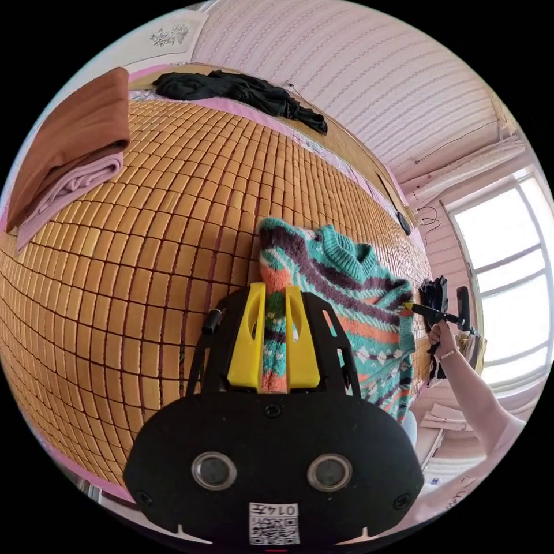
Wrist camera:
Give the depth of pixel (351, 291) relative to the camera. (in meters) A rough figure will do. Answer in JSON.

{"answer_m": 0.28}

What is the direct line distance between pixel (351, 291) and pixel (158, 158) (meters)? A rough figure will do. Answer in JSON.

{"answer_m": 0.41}

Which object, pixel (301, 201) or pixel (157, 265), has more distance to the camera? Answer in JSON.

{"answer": "pixel (301, 201)"}

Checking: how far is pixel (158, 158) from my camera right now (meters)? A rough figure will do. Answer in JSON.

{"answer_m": 0.17}

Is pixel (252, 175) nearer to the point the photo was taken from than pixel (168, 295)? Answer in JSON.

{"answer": false}

